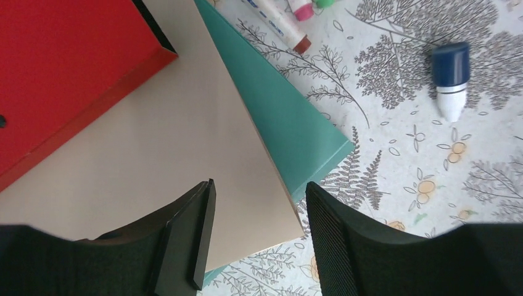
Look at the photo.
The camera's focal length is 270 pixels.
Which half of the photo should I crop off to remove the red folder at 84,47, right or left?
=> Left.
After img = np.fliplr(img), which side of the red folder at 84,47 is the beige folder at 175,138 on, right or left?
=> Left.
